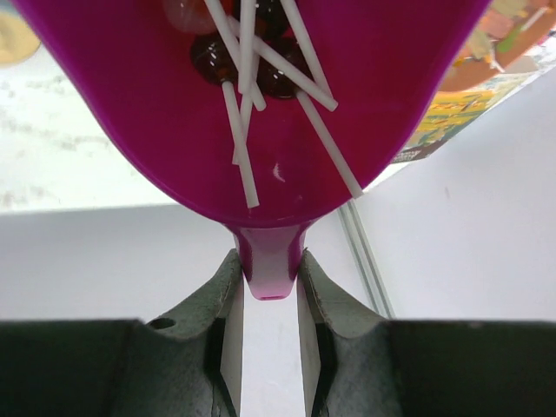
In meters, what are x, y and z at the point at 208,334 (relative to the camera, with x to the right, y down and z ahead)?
(-0.013, 0.023, 0.062)

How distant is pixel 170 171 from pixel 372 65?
4.8cm

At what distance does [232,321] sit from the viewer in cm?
9.0

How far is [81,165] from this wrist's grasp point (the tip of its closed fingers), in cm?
29.0

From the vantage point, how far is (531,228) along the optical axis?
45.9cm

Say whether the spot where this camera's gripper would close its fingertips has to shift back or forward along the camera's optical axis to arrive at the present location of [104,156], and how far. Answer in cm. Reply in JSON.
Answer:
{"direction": "forward", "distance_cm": 19.6}

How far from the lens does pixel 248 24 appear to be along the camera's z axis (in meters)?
0.07

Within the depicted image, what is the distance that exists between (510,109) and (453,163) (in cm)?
10.9

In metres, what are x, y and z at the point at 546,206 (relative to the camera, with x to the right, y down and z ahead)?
(0.356, -0.004, 0.442)

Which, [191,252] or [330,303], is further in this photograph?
[191,252]

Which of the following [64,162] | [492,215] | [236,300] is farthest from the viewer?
[492,215]

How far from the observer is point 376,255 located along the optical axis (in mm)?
699

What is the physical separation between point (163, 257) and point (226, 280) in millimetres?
453

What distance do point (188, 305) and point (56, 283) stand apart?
45.9 cm

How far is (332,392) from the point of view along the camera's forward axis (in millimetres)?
64

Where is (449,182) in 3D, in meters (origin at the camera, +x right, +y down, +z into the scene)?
(0.285, -0.045, 0.556)

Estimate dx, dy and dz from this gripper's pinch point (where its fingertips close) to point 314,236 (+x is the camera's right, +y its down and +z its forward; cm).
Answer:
(7.9, 3.4, 53.2)

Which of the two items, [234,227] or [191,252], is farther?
[191,252]

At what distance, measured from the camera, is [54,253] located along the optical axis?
1.513 ft

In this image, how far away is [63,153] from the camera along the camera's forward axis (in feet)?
1.05

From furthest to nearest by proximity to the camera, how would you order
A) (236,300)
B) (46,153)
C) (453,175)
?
(453,175) > (46,153) > (236,300)

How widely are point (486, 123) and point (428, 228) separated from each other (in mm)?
191

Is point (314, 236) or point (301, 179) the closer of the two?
point (301, 179)

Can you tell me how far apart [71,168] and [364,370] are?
0.38m

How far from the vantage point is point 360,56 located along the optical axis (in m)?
0.07

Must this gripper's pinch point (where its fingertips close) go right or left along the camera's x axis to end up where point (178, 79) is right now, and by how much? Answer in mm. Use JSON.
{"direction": "left", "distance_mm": 20}

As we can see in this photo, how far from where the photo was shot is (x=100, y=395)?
30mm
